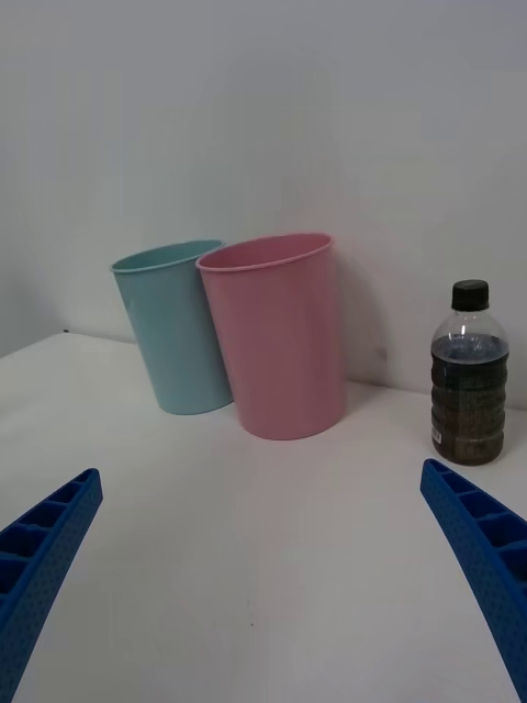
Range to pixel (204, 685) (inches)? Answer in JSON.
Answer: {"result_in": 11.6}
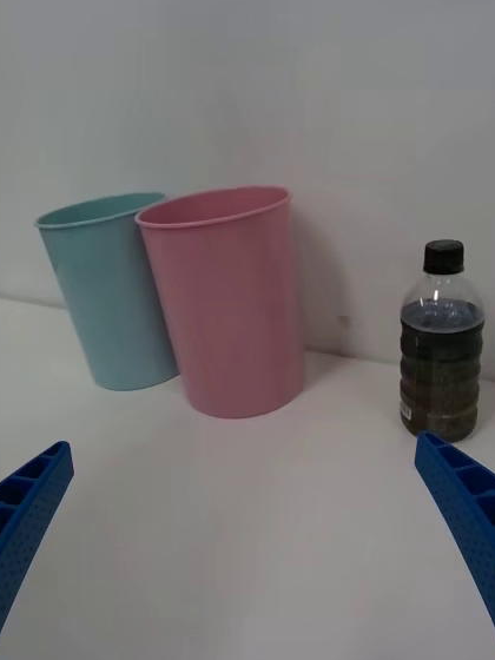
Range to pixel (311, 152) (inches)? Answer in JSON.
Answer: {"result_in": 20.0}
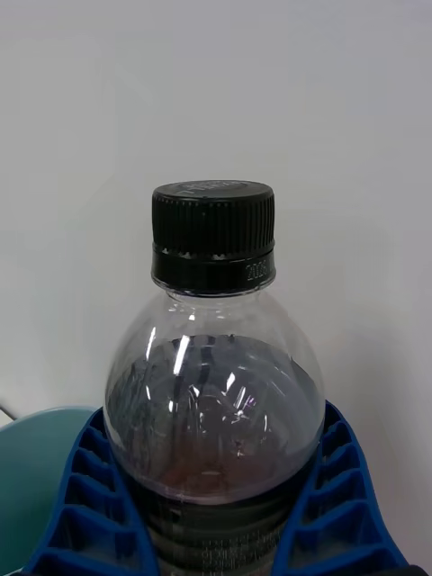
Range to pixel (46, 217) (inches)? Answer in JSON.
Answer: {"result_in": 12.4}
